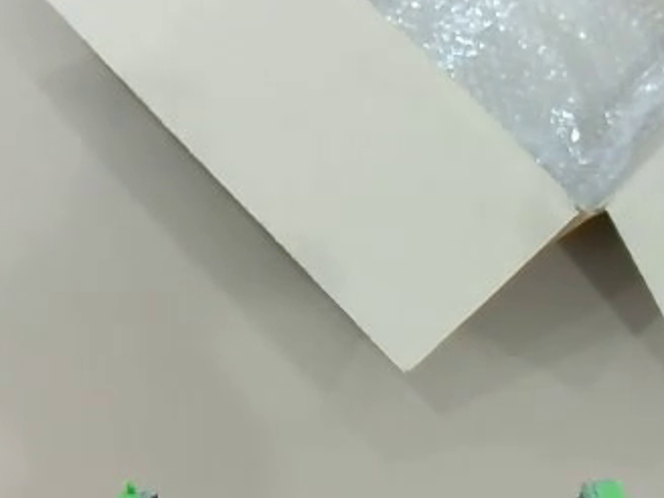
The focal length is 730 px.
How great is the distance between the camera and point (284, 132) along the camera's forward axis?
40.1 centimetres

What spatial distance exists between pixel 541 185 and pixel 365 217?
95 millimetres

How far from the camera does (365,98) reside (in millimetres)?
386

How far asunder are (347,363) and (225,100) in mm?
172

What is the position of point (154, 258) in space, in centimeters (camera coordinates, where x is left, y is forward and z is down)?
(11.1, 45.1, 0.5)

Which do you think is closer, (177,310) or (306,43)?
(306,43)

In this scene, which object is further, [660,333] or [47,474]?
[660,333]

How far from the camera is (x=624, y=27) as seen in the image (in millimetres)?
485

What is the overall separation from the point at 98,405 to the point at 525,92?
0.342 m

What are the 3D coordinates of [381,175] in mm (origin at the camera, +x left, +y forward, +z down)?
(-26, 389, -39)

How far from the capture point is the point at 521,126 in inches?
18.41

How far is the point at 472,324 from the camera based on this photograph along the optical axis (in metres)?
0.449

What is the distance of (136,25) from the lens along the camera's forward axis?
0.421 meters

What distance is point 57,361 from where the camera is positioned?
1.434 ft

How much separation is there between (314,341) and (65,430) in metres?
0.167

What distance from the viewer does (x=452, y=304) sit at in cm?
38.5

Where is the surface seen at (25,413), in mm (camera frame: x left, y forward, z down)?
(195, 430, 102)

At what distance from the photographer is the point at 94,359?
43.8 cm

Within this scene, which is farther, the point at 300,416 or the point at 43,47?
the point at 43,47

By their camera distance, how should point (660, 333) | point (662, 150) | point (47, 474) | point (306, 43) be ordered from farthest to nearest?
point (660, 333)
point (47, 474)
point (306, 43)
point (662, 150)

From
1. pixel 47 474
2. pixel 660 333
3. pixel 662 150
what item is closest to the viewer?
pixel 662 150

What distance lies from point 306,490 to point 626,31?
38.4 cm

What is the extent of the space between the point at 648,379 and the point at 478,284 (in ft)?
0.526
